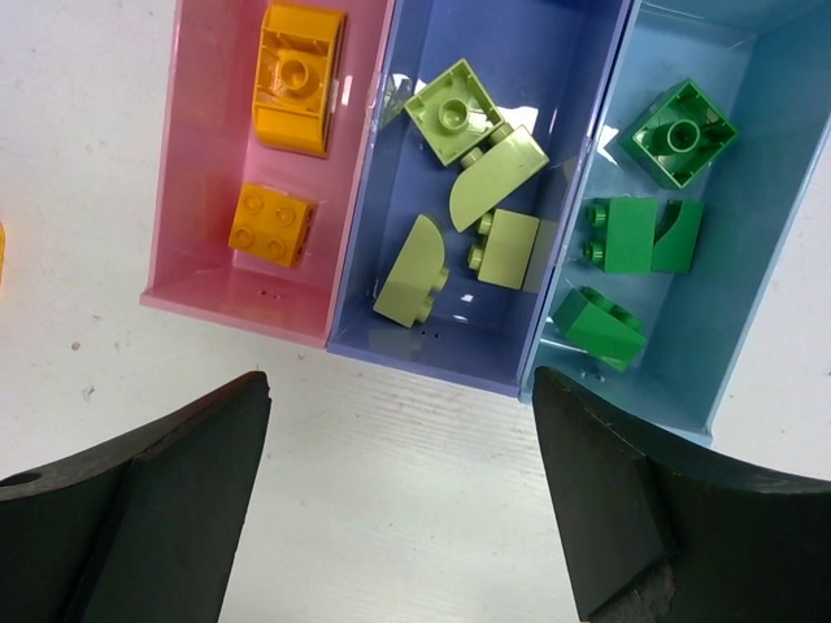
Operator: Which of the two, the light blue bin seen at (757, 55) or the pink bin seen at (203, 279), is closer to the fingers of the gripper?
Robot: the pink bin
